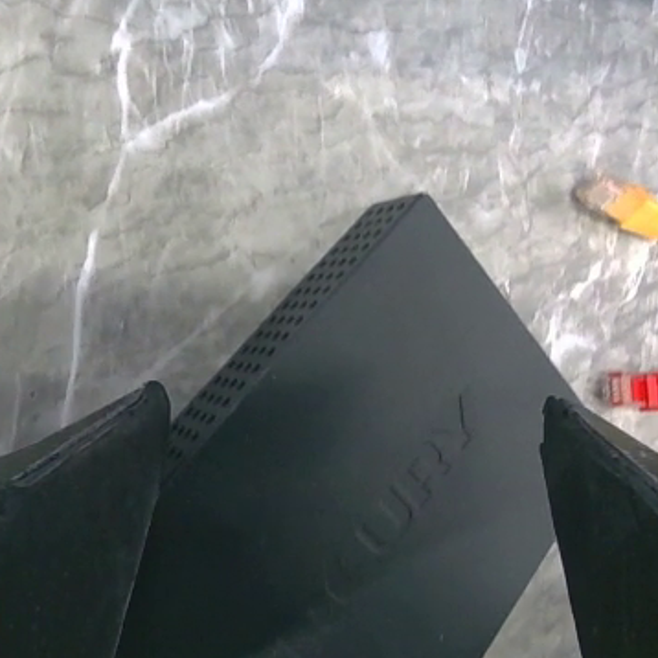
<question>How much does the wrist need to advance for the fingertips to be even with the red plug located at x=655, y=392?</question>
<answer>The fingertips would draw level with the red plug located at x=655, y=392 after a forward move of 6.5 cm.</answer>
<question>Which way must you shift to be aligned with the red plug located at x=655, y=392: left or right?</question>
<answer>Compared with the jaws, the red plug located at x=655, y=392 is off to the right.</answer>
